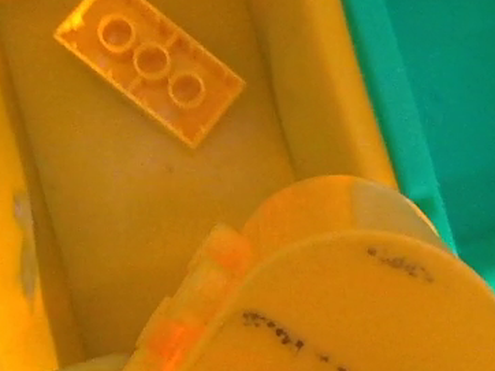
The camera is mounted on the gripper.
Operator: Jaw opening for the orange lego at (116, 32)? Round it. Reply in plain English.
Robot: A grasp on the orange lego at (116, 32) requires a jaw opening of about 0.03 meters.
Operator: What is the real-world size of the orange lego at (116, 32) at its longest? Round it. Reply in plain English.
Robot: The real-world length of the orange lego at (116, 32) comes to approximately 0.06 meters.
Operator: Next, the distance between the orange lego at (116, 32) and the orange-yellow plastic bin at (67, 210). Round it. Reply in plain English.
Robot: The actual distance between the orange lego at (116, 32) and the orange-yellow plastic bin at (67, 210) is close to 0.07 meters.
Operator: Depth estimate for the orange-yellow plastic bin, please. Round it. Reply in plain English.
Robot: The range from the camera to the orange-yellow plastic bin is 0.21 meters.
